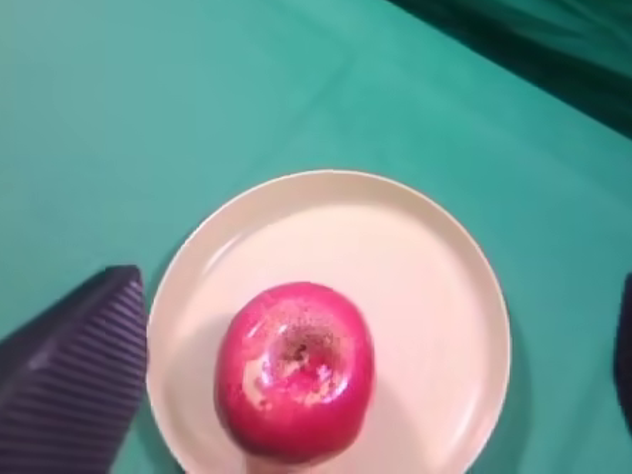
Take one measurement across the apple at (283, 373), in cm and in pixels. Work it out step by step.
Real size ~ 5.6 cm
Edge pixels: (215, 373), (375, 373)
Size in the image = 375 - 215 = 160 px
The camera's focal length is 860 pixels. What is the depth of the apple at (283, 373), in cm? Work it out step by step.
Depth = focal length * real size / size in the image = 860 * 5.6 / 160 = 30.1 cm
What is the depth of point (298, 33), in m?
0.44
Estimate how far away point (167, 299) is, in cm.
36.2
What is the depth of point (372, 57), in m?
0.44
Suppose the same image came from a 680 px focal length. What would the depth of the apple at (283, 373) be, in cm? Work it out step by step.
Depth = focal length * real size / size in the image = 680 * 5.6 / 160 = 23.8 cm
